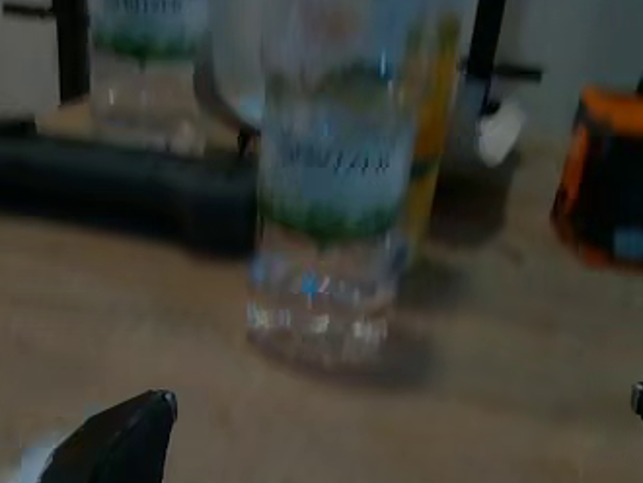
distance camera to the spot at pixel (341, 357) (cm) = 32
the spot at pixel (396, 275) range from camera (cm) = 33
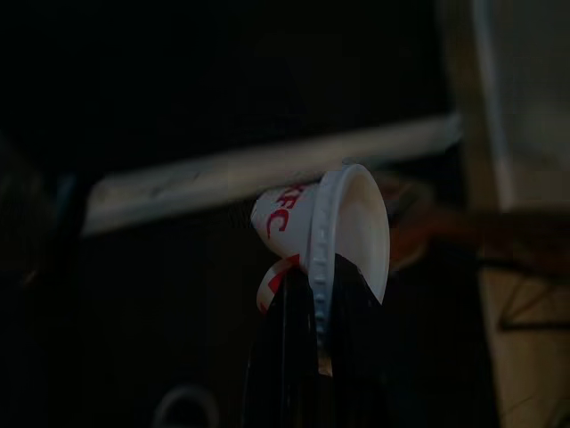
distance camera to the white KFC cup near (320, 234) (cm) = 9
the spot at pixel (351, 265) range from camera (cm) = 9
